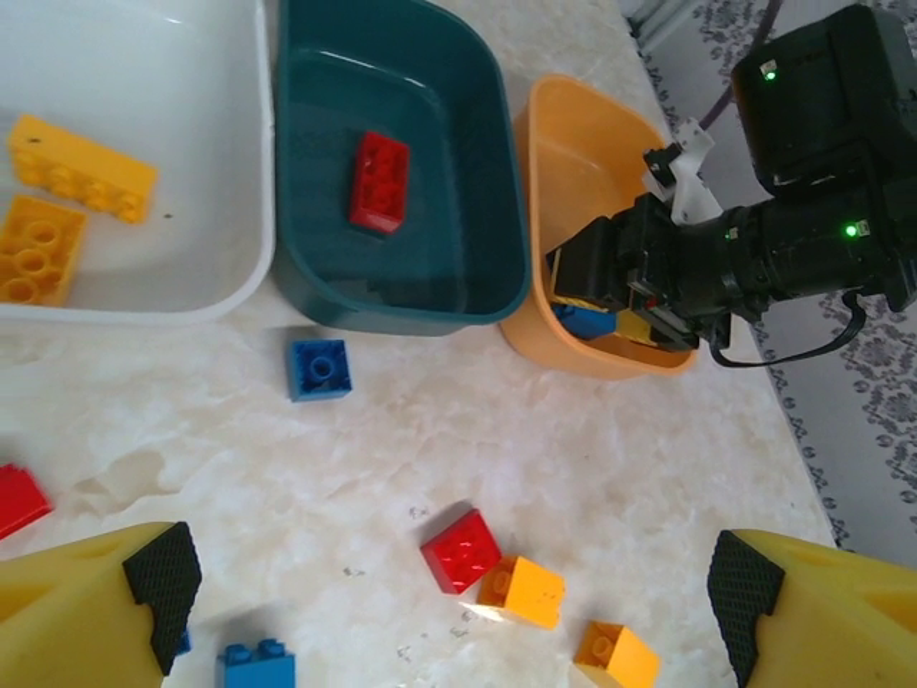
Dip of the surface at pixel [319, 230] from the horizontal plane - 1 deg
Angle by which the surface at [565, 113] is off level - 78 deg
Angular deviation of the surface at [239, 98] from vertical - 9 deg
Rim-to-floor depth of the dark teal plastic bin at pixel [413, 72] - 0.065 m
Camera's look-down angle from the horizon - 54 deg
